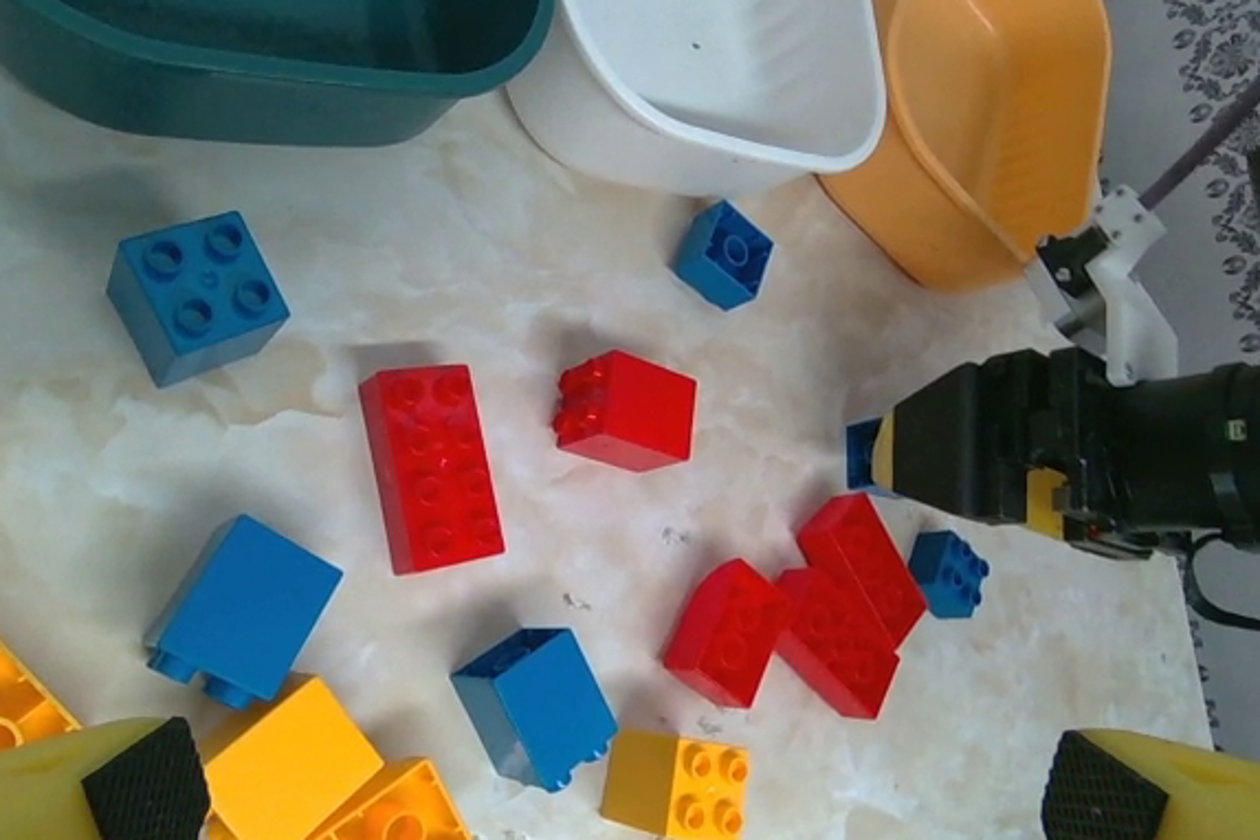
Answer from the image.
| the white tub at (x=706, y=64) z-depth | 39.9 centimetres. |
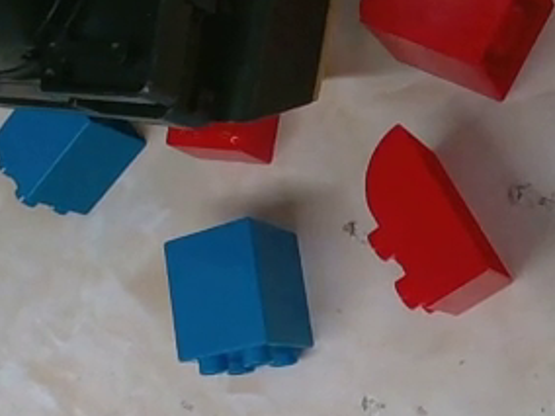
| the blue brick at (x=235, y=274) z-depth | 22.8 centimetres. |
